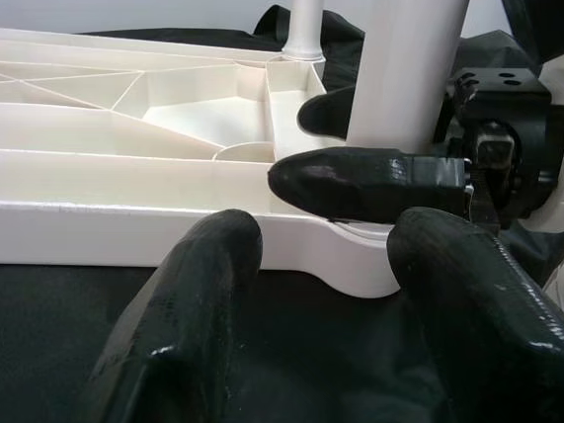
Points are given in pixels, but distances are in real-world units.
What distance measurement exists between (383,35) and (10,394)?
7.40 inches

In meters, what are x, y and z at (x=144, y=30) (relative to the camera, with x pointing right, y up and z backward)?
(-0.191, 0.253, -0.558)

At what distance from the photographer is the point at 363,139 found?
0.168 metres

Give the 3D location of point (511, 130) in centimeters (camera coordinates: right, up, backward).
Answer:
(8.0, 2.8, -13.6)

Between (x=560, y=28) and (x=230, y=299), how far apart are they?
12.9cm

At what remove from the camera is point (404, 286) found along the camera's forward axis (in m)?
0.093

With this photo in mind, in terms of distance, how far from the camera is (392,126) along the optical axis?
0.158 meters

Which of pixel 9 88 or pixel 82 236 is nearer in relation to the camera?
pixel 82 236

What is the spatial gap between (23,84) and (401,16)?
0.274 meters

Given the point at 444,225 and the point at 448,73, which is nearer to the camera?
the point at 444,225

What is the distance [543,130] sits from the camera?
0.132 meters

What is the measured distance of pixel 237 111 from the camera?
36.3 cm

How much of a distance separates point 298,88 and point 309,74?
1.8 centimetres

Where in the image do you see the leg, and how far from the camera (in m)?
[411,66], 0.147 m

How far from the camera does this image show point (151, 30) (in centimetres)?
56.5

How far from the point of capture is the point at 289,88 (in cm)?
40.4

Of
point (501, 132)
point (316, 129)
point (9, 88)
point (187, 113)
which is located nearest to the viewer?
point (501, 132)

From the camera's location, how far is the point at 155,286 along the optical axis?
66mm
